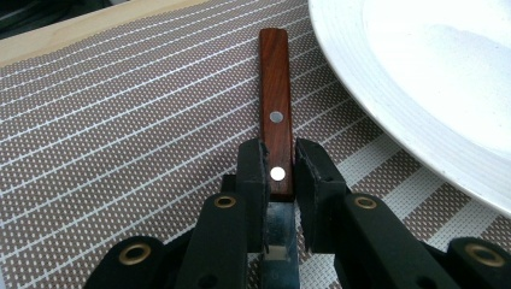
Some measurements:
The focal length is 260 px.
- How far should the jaws open to grab the red-brown wooden handle (millimetres)?
- It's about 12 millimeters across.
